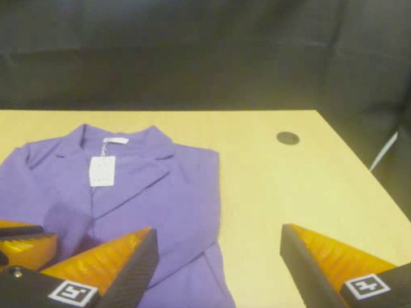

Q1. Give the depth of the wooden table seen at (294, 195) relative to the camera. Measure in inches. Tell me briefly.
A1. Around 16.7 inches.

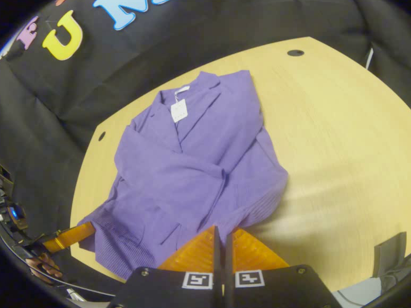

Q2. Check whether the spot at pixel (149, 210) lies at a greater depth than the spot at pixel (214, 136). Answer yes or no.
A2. No.

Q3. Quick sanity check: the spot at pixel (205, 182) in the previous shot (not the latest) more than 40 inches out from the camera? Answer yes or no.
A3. No.

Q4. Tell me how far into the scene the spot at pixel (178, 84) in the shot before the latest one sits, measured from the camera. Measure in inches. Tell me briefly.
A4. Approximately 25.4 inches.

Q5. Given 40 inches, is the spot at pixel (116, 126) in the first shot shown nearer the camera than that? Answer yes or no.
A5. Yes.

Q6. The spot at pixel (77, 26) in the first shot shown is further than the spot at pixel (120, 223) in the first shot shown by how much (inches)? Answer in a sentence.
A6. The spot at pixel (77, 26) in the first shot shown is 6.7 inches farther back.

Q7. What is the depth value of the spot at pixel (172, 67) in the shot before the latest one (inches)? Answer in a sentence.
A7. The spot at pixel (172, 67) in the shot before the latest one sits about 24.1 inches away.

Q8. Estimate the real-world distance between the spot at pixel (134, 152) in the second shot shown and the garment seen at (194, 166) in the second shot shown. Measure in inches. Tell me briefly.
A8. Roughly 7.9 inches in a straight line.

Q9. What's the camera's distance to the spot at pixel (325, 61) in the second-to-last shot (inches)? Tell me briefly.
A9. Looks like 24.1 inches.

